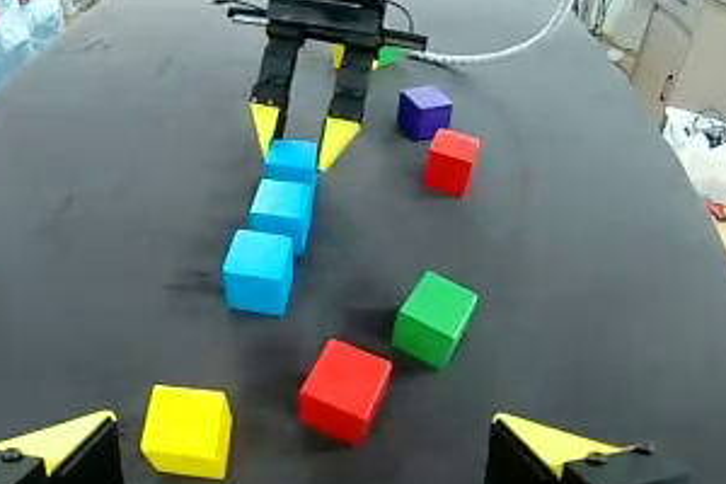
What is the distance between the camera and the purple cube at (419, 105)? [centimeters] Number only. 36.3
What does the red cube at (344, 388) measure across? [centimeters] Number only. 3.1
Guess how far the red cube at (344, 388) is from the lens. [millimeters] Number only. 204
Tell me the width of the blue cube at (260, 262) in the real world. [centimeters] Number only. 3.3
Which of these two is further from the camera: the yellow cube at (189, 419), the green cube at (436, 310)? green cube
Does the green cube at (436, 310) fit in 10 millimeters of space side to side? Nope.
